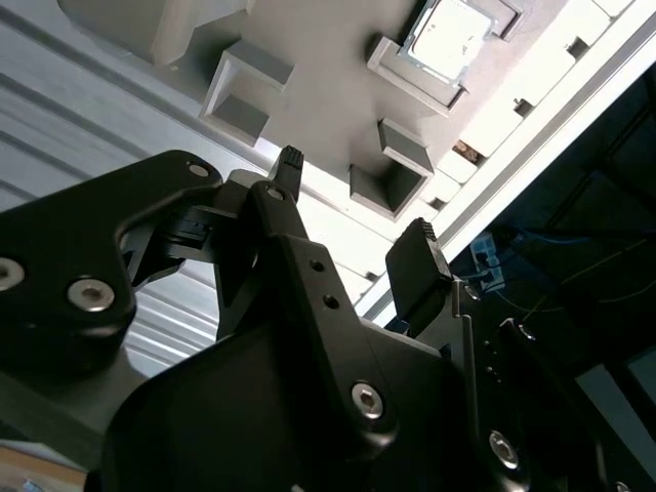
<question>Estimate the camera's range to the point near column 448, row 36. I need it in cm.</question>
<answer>20.7 cm</answer>
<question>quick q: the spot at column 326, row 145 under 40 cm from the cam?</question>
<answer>Yes</answer>
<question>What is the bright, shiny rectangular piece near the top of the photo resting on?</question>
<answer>A grey holder</answer>
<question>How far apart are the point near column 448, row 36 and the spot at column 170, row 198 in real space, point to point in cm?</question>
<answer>18.0 cm</answer>
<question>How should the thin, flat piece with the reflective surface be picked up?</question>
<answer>Gently, by its edges</answer>
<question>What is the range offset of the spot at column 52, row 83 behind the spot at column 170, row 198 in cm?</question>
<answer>15.8 cm</answer>
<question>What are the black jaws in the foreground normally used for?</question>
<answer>Gripping and picking up objects</answer>
